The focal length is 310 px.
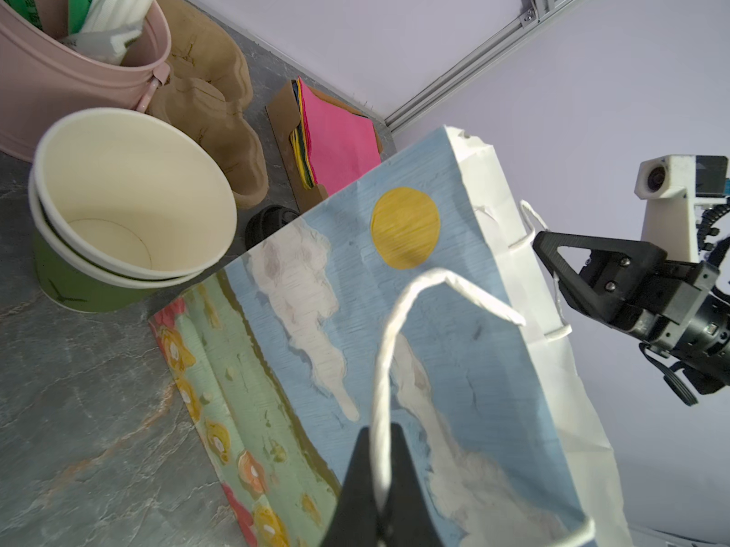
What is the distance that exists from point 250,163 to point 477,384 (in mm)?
303

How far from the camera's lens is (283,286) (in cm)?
16.7

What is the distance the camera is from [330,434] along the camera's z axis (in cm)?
17.5

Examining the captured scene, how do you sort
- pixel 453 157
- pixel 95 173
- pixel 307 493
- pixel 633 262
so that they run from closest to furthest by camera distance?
1. pixel 453 157
2. pixel 95 173
3. pixel 307 493
4. pixel 633 262

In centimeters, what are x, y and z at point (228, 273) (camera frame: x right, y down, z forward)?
(-8.2, 0.0, 18.9)

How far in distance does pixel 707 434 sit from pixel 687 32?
671mm

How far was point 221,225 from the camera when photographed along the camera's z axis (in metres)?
0.200

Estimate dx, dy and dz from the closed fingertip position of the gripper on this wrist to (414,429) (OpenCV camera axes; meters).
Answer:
(0.021, 0.018, 0.048)

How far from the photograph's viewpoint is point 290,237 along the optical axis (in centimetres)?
15.6

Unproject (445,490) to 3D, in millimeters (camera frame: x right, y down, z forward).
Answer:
(37, 92, 140)

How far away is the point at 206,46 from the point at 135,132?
0.245 meters

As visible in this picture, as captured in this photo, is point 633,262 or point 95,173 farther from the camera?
point 633,262

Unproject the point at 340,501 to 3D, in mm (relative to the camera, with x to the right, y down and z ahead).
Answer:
(-5, 45, 66)

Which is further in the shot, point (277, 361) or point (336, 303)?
point (277, 361)

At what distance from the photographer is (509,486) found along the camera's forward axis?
0.123m

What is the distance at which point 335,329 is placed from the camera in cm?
15.4

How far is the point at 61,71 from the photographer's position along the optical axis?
0.178m

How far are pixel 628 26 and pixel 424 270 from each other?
775 millimetres

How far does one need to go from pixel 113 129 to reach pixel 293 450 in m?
0.198

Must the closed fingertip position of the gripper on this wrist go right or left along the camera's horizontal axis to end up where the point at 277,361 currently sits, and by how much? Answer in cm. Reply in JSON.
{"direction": "left", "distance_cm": 5.3}

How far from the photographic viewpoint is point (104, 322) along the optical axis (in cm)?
23.6

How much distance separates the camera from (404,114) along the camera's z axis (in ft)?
2.650

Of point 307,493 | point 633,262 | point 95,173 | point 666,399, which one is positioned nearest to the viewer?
point 95,173

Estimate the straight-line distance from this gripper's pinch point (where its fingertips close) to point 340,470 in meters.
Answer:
0.101

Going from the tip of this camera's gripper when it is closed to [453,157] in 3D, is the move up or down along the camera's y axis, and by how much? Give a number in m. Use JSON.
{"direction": "up", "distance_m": 0.088}

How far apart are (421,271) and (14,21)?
23.7cm

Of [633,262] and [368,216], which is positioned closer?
[368,216]
